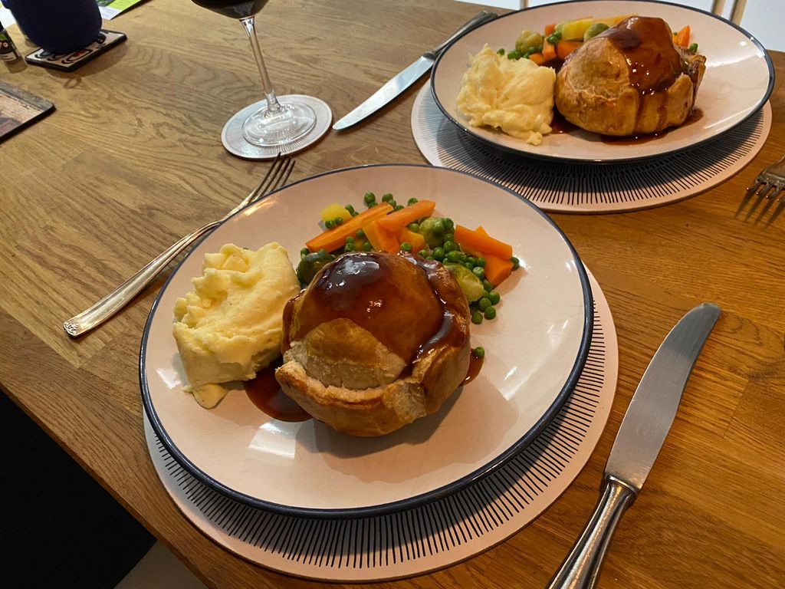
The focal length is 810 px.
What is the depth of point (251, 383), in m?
0.474
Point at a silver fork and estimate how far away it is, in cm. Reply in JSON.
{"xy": [169, 255], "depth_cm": 59.3}
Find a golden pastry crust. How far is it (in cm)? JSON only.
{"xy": [374, 368], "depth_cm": 40.7}
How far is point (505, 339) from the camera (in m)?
0.468
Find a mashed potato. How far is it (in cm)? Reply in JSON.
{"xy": [233, 317], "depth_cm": 46.9}
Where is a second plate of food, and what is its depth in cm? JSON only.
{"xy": [422, 445], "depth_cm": 42.4}
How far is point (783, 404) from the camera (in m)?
0.433
